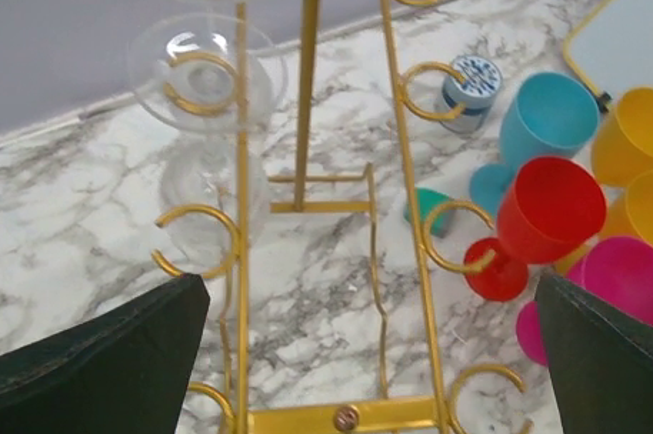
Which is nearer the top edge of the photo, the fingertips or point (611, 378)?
the fingertips

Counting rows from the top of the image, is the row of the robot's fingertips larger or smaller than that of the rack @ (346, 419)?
smaller

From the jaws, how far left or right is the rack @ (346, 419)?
1.2 cm left

